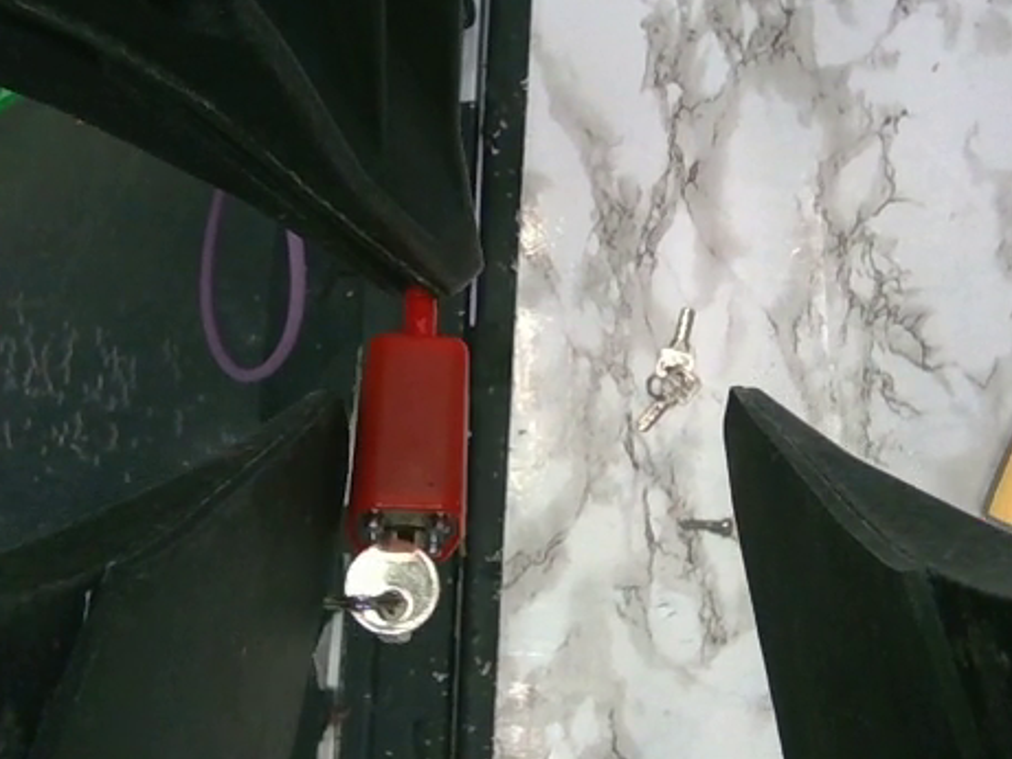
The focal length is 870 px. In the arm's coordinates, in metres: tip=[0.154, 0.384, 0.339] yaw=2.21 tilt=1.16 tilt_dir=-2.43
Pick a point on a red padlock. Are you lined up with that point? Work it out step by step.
Red padlock: pixel (411, 437)
Where the gripper would land if lowered straight down: (653, 500)
Gap right in the image ≈ -0.017 m
Gap up in the image ≈ -0.006 m (as if seen from straight overhead; perspective puts the point's pixel above the landing spot)
Image right, in the arm's axes = (cos(yaw), sin(yaw)) = (cos(2.21), sin(2.21)) = (-0.597, 0.803)
Image up, in the arm's axes = (-sin(yaw), cos(yaw)) = (-0.803, -0.597)
Move = gap right × image right + gap up × image up = -0.017 × (-0.597, 0.803) + (-0.006) × (-0.803, -0.597) = (0.015, -0.010) m
Goal = tip + move = (0.154, 0.384) + (0.015, -0.010) = (0.169, 0.374) m
Distance to move = √(0.015² + (-0.010)²) = 0.018 m
Lined up (within 0.02 m)? 0.018 < 0.02, so yes
